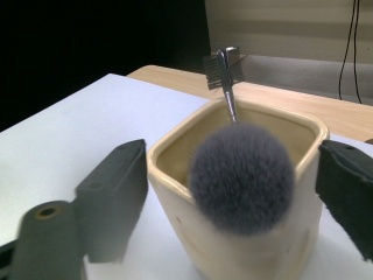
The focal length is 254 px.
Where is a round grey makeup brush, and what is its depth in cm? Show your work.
Location: (242, 177)
Endpoints: (205, 139), (280, 220)
Apparent size = √((280 - 205)² + (220 - 139)²) = 110 px
Real size ≈ 3.2 cm
Distance from the camera = focal length × real size / apparent size = 254 × 3.2 / 110 = 7.4 cm
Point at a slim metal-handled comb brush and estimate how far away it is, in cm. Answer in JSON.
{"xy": [226, 75], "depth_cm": 16.8}
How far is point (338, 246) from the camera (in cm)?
18.8
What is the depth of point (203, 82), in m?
0.49
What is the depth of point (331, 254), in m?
0.18
